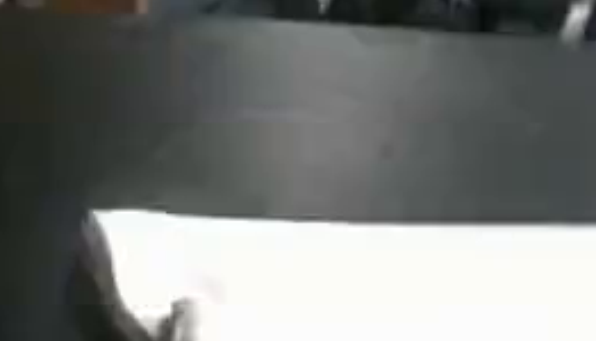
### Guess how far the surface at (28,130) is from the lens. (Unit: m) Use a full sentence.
The camera depth at the surface at (28,130) is 0.353 meters.

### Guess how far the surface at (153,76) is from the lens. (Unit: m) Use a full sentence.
The camera depth at the surface at (153,76) is 0.426 meters.

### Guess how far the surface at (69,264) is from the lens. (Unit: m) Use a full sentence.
The camera depth at the surface at (69,264) is 0.267 meters.

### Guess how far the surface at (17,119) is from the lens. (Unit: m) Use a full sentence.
The camera depth at the surface at (17,119) is 0.363 meters.

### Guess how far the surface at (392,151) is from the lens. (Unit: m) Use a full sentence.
The camera depth at the surface at (392,151) is 0.377 meters.

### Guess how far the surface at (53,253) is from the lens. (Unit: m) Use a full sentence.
The camera depth at the surface at (53,253) is 0.273 meters.

